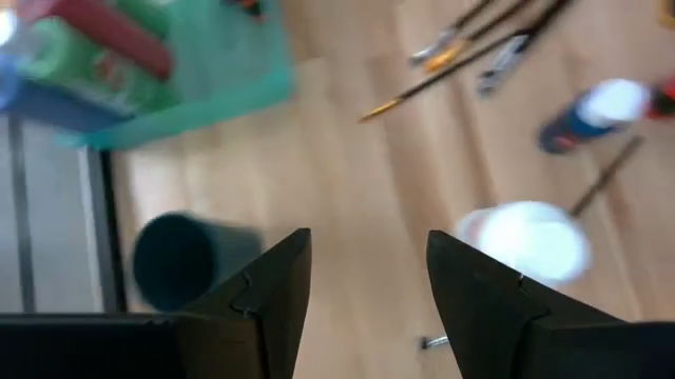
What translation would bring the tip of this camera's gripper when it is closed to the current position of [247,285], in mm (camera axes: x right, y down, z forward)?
(-29, 0, -40)

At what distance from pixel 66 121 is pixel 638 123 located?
20.47 inches

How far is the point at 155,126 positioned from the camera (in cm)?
36.0

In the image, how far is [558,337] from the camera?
5.2cm

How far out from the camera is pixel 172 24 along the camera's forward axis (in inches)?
16.42

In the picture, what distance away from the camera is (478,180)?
321 millimetres

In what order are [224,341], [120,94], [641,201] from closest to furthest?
[224,341], [641,201], [120,94]

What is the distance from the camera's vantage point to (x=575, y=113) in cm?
24.2

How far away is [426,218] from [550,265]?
0.168 metres

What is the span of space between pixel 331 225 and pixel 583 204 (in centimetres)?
23.0

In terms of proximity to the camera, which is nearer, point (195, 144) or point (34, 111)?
point (34, 111)

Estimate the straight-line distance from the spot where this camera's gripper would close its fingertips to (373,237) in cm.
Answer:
23.0

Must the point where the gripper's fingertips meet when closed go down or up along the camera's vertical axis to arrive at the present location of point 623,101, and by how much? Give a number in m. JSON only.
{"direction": "up", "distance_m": 0.077}

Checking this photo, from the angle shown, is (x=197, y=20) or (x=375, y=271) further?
(x=197, y=20)

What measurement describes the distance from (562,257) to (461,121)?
0.654ft

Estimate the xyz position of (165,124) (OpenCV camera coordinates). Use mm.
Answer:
(-185, -73, 360)

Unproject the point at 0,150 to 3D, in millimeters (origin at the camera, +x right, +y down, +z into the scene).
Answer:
(-452, -58, 451)

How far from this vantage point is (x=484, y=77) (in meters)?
0.328

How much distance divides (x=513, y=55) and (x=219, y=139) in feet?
1.034

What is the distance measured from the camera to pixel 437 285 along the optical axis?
3.82 inches

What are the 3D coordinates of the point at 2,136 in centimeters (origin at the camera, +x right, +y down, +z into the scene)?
(-45.4, -7.7, 45.5)

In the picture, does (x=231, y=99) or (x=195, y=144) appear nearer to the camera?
(x=231, y=99)

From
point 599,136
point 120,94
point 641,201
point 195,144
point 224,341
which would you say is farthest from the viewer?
point 195,144

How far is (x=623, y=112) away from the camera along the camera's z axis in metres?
0.214

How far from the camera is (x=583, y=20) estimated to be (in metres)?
0.316

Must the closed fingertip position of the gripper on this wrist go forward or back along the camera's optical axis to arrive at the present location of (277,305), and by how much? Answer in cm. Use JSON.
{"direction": "back", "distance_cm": 4.1}

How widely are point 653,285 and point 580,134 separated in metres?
0.151
